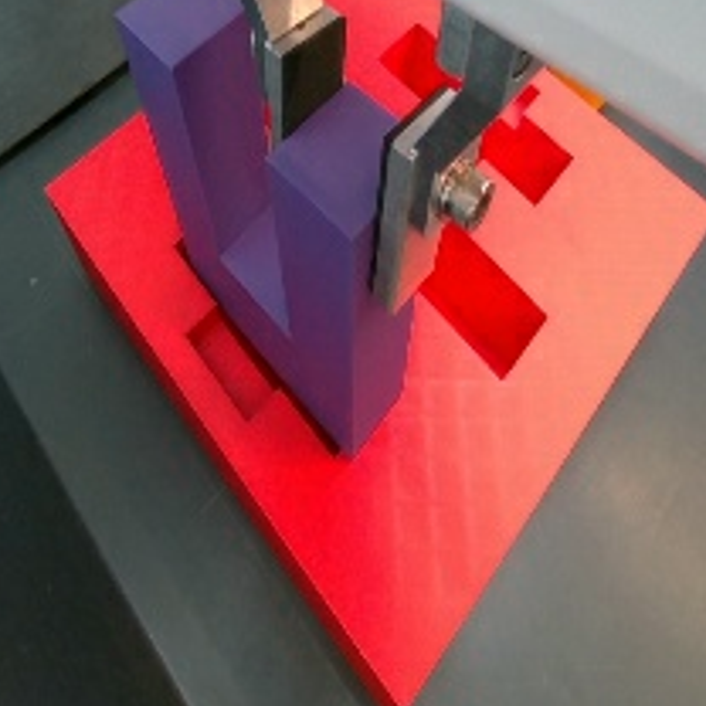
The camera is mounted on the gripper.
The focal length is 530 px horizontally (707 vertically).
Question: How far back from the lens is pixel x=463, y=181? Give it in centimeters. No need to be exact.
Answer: 11cm

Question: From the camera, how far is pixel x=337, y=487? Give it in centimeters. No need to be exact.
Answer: 20cm

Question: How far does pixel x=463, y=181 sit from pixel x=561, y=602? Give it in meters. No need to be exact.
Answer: 0.19m

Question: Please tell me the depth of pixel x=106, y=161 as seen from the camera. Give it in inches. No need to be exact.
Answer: 10in

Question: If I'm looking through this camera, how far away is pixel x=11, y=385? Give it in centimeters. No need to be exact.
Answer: 26cm

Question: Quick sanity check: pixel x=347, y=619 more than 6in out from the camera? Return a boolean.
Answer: true

